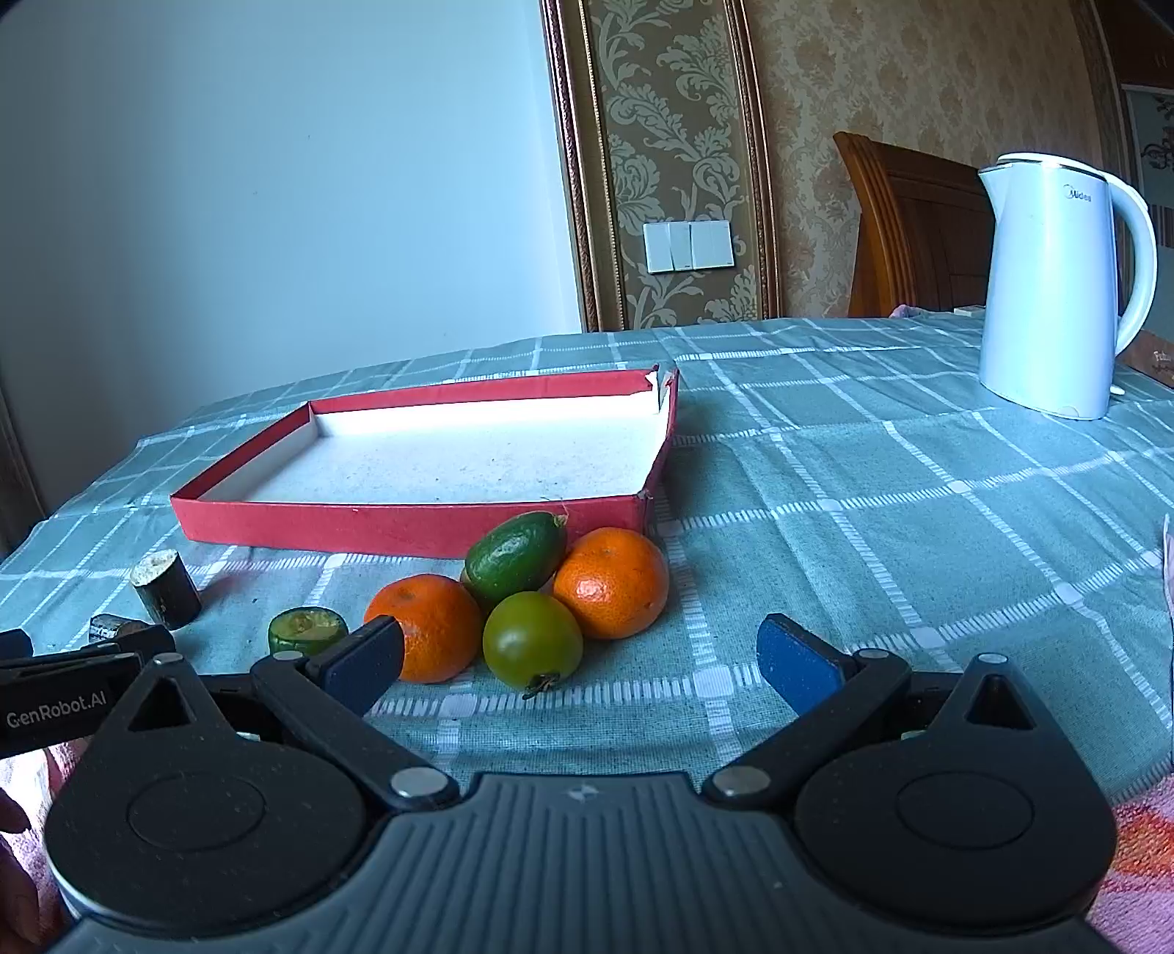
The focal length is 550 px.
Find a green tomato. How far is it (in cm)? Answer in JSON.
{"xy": [531, 638], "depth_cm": 18.1}
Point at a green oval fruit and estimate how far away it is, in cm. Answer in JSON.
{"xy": [516, 553], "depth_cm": 20.2}
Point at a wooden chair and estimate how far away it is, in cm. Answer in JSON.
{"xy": [910, 228], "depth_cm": 96.1}
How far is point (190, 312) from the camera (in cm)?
77.6
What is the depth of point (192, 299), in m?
0.77
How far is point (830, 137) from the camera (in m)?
0.94
